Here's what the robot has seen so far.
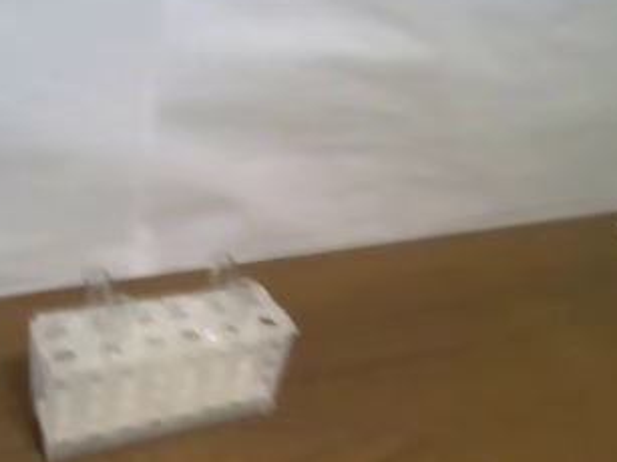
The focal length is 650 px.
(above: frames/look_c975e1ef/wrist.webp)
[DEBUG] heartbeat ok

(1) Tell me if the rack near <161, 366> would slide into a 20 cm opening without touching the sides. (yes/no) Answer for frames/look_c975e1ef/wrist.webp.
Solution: Yes
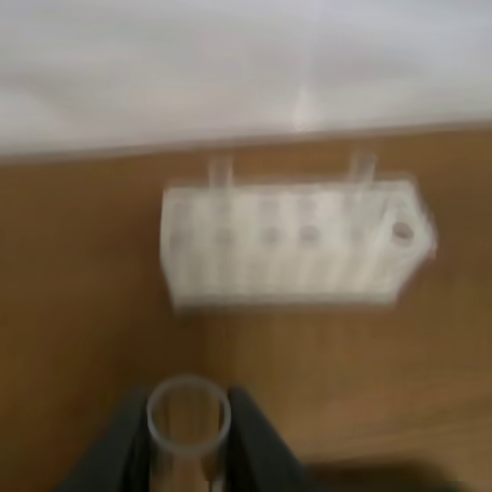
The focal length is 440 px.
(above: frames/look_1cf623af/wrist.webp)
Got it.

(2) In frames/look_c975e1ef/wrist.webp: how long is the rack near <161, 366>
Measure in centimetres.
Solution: I'd guess 19 cm.
